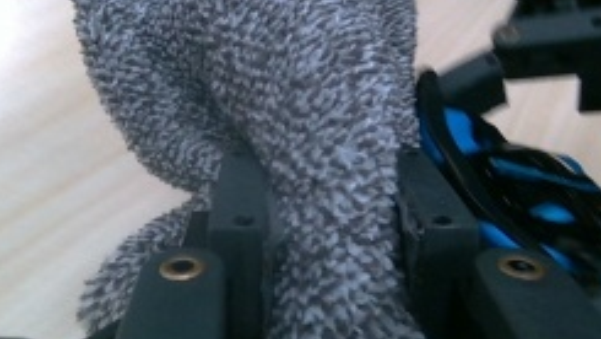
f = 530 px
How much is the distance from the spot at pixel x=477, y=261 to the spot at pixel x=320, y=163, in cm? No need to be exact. 3
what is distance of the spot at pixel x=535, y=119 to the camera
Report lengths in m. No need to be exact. 0.34
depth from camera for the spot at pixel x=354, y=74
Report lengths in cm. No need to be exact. 9
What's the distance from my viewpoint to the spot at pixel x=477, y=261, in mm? 75
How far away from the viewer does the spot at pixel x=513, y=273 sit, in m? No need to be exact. 0.07
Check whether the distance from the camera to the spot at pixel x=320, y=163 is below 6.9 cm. nope
